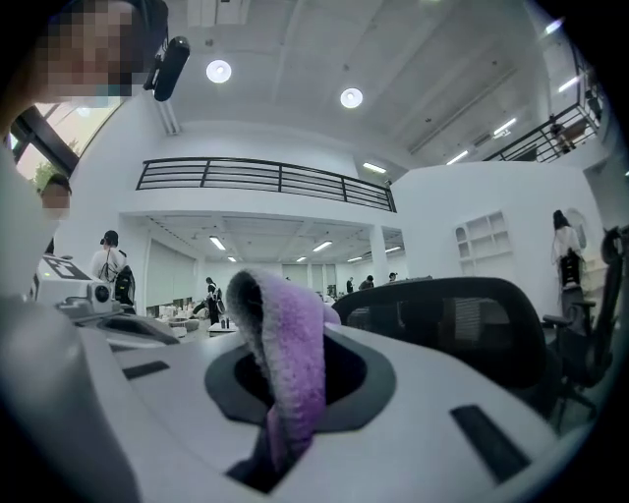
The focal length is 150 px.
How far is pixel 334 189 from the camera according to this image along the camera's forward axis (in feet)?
10.356

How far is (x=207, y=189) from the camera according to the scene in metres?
2.096

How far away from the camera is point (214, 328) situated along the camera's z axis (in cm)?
184.2

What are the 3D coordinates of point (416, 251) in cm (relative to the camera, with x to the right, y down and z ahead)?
(238.4, 2.2, 282.5)

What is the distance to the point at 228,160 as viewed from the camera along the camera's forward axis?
2437 millimetres

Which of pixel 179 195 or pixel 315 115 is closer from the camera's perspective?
pixel 179 195

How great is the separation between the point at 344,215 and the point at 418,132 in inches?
187.81

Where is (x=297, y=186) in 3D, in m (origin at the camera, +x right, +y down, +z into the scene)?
(-0.206, -1.323, 2.874)

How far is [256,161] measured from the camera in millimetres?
2619

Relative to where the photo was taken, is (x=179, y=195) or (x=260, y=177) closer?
(x=179, y=195)

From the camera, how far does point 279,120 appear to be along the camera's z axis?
2.963 m

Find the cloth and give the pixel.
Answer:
(287, 363)

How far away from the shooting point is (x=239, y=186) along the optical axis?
2498 millimetres

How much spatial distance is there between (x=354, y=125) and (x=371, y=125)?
619 millimetres

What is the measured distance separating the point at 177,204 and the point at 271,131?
8.931ft

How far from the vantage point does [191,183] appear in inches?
86.31

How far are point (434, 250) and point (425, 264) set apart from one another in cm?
37.6
